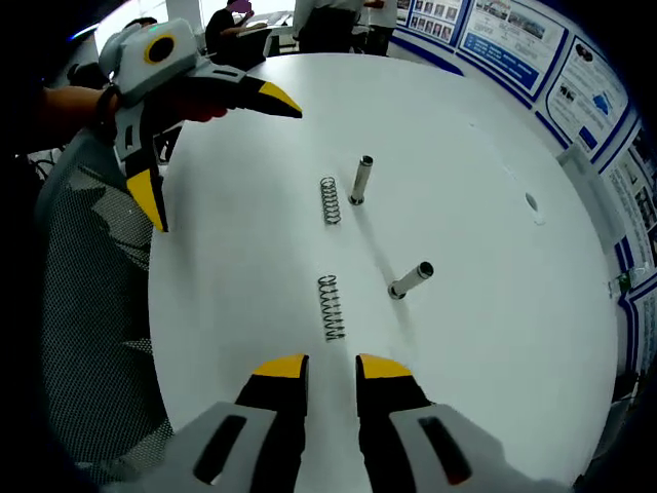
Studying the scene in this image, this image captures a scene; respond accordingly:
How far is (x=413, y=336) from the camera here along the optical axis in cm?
16.7

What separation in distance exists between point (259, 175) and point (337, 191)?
90 mm

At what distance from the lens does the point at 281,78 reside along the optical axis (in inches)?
13.74

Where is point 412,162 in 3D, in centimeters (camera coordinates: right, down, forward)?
(10.4, -12.0, 25.3)

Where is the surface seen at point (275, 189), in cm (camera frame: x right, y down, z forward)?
(-6.0, -6.8, 21.6)

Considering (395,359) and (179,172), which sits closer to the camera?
(395,359)

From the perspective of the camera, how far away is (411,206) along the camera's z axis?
0.221 meters

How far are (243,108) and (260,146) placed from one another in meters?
0.082

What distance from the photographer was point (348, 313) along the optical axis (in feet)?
0.562

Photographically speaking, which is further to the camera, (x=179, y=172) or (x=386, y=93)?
(x=386, y=93)

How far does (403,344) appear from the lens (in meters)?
0.164

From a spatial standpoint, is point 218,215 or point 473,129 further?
point 473,129

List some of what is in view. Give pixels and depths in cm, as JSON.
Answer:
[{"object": "counter", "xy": [472, 174], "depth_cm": 26.3}]

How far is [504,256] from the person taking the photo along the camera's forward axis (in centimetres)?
20.9

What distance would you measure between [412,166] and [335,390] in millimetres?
262

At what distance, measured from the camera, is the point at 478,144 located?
0.307 metres

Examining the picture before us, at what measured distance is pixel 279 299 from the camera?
17.2 cm

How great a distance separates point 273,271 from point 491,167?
379 mm
